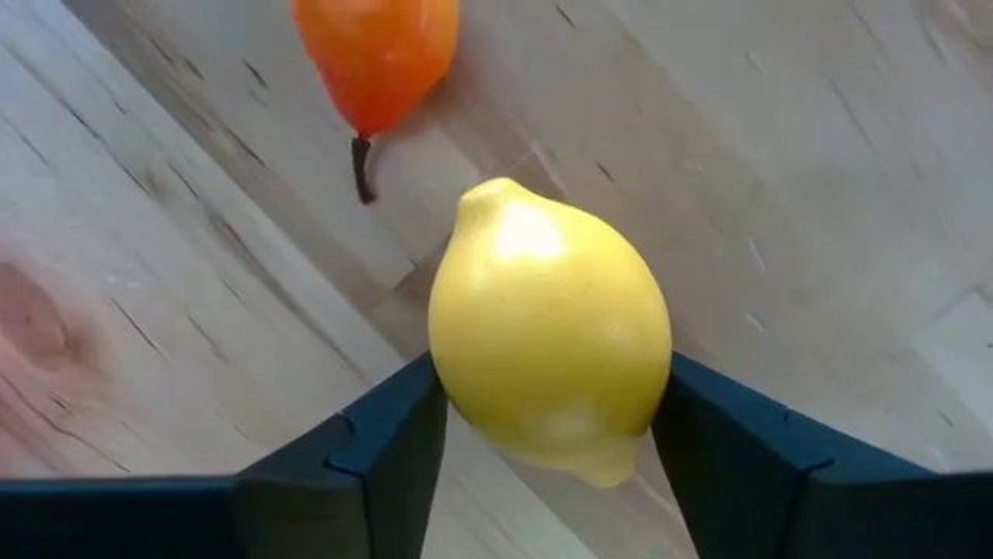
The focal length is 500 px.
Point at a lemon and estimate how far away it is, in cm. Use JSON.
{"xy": [551, 328], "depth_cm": 8.0}
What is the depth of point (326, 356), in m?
0.124
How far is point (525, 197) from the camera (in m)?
0.091
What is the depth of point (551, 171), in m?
0.114
